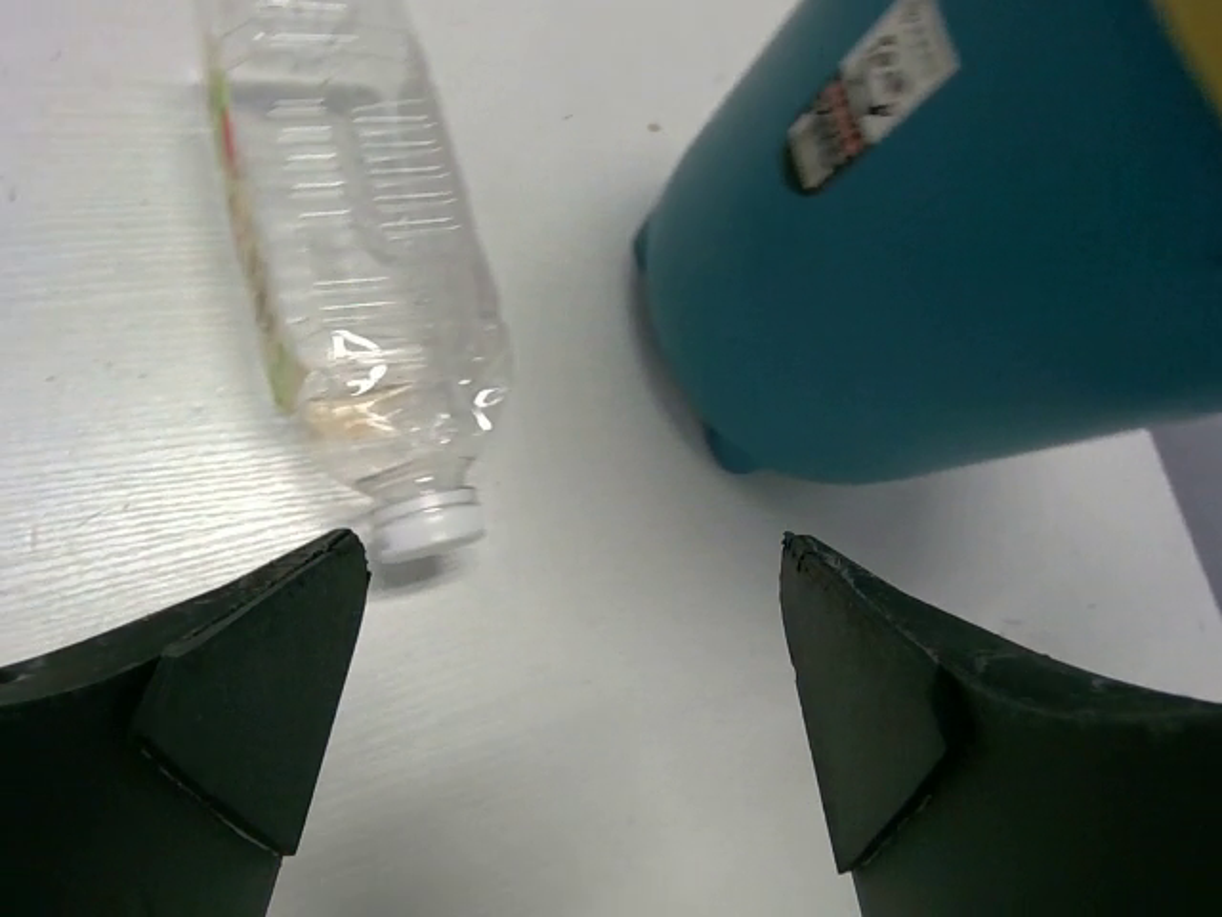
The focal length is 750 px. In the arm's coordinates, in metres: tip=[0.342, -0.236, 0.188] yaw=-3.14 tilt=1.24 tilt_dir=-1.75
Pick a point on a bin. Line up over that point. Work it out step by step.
Bin: pixel (953, 249)
Going straight down, the gripper lands at: (383, 628)
Gap right in the picture ≈ 0.114 m
Gap up in the picture ≈ 0.096 m
Picture right, in the arm's axes = (cos(yaw), sin(yaw)) = (cos(-3.14), sin(-3.14)) = (-1.000, -0.002)
Picture up, in the arm's axes = (-sin(yaw), cos(yaw)) = (0.002, -1.000)
Move = gap right × picture right + gap up × picture up = 0.114 × (-1.000, -0.002) + 0.096 × (0.002, -1.000) = (-0.114, -0.096) m
New position = tip + move = (0.342, -0.236) + (-0.114, -0.096) = (0.228, -0.332) m
Distance to move = √((-0.114)² + (-0.096)²) = 0.149 m
Lined up already (within 0.02 m)? 0.149 ≥ 0.02, so no
